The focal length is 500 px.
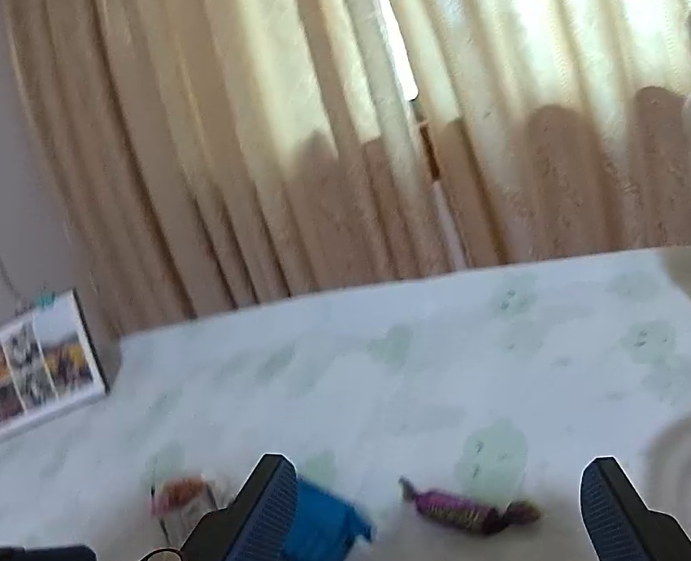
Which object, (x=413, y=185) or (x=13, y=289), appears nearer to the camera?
(x=413, y=185)

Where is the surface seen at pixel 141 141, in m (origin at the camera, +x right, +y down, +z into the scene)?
(-0.487, -0.329, 1.077)

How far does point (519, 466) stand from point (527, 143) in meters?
0.721

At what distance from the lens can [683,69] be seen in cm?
68.6

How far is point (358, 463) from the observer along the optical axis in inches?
12.36

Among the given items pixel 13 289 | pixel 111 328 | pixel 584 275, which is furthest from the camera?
pixel 111 328

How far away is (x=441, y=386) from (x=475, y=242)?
2.079 ft

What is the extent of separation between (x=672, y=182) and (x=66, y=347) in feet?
3.417

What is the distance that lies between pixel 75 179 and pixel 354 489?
4.170ft

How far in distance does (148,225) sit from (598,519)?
1.215 meters

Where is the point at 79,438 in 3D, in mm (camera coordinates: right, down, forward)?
(-315, 169, 500)

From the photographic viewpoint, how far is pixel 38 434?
54.9 cm

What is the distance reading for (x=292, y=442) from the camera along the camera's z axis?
36.2cm

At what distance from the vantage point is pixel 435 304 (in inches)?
19.42

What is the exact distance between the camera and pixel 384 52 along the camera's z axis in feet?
2.723

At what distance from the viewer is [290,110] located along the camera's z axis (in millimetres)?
1005

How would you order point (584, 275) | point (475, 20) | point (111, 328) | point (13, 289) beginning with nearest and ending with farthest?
point (584, 275)
point (475, 20)
point (13, 289)
point (111, 328)

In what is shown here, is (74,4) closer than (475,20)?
No

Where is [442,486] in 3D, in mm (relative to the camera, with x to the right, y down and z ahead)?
(53, 118, 265)

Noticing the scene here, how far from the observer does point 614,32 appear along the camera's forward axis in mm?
688

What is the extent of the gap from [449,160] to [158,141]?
65.1 cm

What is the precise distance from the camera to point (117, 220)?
1228mm

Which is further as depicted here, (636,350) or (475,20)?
(475,20)
